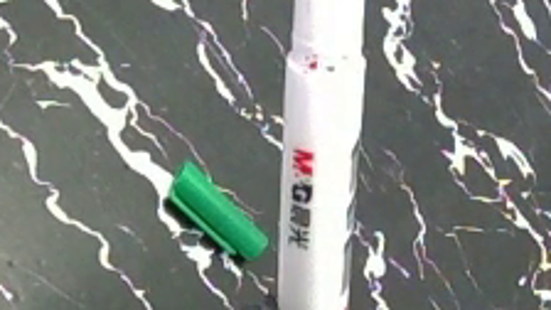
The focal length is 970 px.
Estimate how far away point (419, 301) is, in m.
0.398
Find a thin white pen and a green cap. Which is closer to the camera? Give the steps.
Thin white pen: pixel (323, 82), depth ≈ 11.8 cm
Green cap: pixel (198, 198), depth ≈ 33.9 cm
Depths: 11.8 < 33.9
Closer to the camera: thin white pen
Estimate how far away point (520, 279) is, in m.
0.439
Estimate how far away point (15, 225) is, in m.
0.305
